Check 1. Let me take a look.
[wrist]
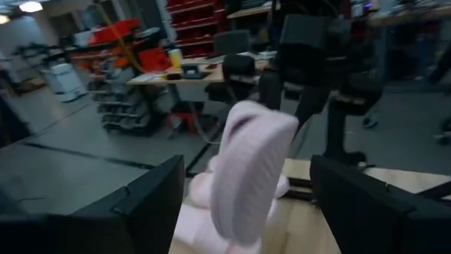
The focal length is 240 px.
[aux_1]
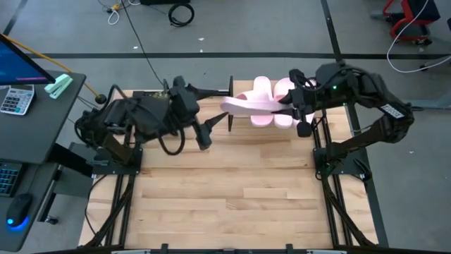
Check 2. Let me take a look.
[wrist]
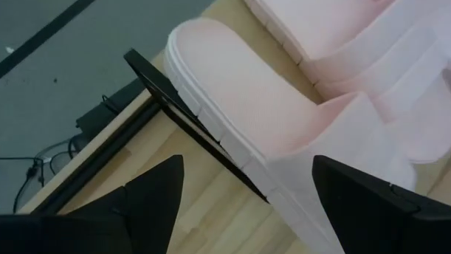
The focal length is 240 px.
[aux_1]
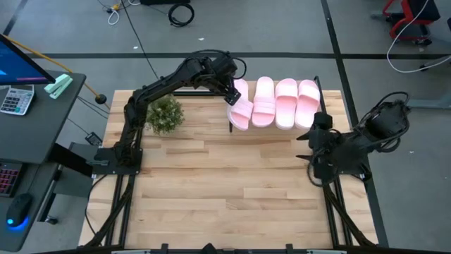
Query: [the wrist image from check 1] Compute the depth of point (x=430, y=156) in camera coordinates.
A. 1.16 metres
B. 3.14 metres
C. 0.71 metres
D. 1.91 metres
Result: D. 1.91 metres
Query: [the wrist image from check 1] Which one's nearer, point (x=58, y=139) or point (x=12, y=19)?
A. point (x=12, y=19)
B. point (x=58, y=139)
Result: B. point (x=58, y=139)
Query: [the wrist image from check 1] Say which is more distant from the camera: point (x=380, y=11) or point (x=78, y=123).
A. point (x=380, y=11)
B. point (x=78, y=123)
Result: B. point (x=78, y=123)
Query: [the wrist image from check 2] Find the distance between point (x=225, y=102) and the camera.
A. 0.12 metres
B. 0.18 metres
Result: B. 0.18 metres
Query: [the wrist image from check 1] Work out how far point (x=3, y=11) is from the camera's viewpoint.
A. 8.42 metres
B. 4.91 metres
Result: B. 4.91 metres
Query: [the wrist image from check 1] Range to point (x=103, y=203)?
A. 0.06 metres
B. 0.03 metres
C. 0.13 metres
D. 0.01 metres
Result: A. 0.06 metres
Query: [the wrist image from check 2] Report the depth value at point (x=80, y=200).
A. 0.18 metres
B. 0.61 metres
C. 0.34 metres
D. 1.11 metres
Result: C. 0.34 metres
